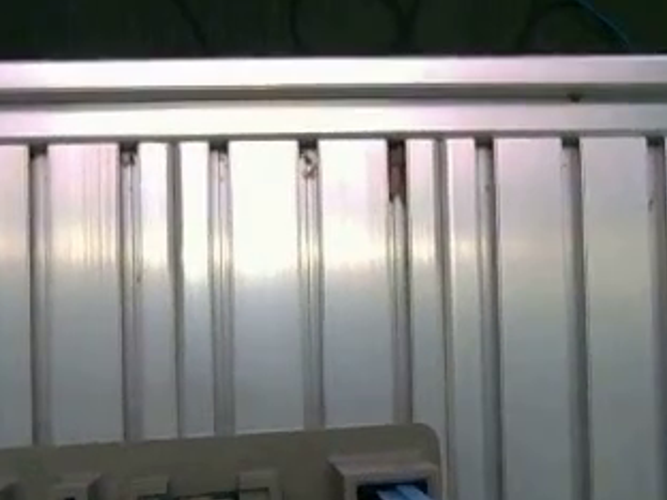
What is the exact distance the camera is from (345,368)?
376 mm

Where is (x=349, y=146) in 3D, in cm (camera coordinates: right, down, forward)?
(0.7, -4.6, 38.9)

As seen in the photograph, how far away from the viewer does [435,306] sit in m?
0.384

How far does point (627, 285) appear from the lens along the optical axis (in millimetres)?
395

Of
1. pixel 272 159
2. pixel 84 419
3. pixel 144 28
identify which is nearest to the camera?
pixel 84 419

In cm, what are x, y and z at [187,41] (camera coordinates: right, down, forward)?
(-21.1, -29.8, 124.0)

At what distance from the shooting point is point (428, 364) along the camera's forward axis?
38.0 centimetres

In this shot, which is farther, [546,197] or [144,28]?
[144,28]

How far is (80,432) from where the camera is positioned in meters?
0.360

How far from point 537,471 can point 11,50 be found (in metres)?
1.069

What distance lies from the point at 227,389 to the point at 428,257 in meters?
0.108

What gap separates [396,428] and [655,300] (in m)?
0.134

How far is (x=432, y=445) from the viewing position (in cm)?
36.9

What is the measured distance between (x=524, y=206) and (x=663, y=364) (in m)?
0.096

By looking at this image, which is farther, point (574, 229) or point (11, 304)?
point (574, 229)

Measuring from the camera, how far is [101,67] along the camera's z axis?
38.0 centimetres

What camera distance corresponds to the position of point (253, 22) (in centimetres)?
125.3

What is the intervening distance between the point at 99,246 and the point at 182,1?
949 millimetres

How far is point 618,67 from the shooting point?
40.4 cm

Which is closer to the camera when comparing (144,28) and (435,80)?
(435,80)

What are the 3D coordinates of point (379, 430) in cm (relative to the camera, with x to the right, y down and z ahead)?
(2.0, 7.9, 36.7)

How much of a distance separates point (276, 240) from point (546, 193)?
0.125 m

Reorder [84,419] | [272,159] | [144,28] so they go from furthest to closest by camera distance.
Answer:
[144,28] > [272,159] > [84,419]
